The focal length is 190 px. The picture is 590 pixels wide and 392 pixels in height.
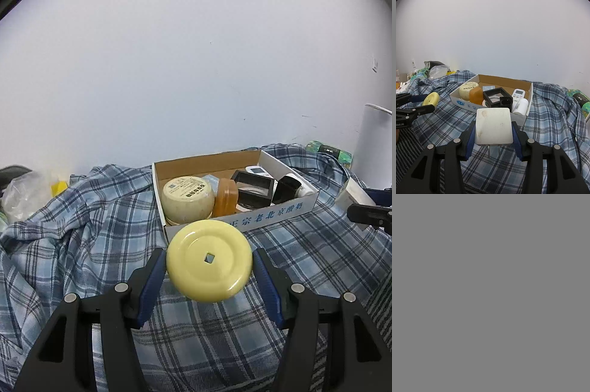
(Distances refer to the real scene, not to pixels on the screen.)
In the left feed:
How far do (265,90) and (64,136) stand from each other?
51.7 centimetres

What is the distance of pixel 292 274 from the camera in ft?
0.581

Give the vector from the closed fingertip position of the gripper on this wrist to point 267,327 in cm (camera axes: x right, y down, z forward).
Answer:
(5.5, 8.2, 0.2)

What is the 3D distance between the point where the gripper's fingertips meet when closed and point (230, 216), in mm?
88

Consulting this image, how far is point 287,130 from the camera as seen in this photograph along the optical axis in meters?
0.520

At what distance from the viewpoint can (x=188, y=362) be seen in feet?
0.354

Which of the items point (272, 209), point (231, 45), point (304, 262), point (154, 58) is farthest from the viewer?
point (231, 45)

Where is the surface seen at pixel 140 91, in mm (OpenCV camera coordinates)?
(-123, -224, 338)

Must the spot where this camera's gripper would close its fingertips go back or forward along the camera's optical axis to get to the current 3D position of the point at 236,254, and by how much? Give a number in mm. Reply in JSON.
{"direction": "back", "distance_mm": 18}

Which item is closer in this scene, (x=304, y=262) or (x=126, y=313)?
(x=126, y=313)

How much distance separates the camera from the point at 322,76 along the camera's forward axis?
439mm

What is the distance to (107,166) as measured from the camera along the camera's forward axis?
34.7cm

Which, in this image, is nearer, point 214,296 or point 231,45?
point 214,296

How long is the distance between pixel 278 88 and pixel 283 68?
0.071 meters

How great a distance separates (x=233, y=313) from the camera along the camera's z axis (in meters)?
0.148

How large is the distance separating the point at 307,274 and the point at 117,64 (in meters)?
0.481

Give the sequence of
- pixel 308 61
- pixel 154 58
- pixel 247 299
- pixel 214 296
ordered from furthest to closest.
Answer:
pixel 308 61
pixel 154 58
pixel 247 299
pixel 214 296

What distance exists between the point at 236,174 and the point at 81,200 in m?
0.261

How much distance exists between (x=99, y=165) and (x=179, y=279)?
1.237 ft

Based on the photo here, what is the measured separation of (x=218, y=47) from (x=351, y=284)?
1.682ft

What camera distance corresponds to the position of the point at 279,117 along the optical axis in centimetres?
48.7

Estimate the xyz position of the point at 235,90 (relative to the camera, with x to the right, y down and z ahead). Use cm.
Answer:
(9.5, -26.7, 40.5)

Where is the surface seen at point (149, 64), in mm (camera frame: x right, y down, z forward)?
(-103, -278, 312)

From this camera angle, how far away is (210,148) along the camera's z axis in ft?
1.536

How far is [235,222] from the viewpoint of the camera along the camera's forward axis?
0.720 ft

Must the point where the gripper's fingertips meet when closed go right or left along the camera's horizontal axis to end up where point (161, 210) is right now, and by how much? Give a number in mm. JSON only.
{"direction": "left", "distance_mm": 50}

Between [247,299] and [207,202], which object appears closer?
[247,299]
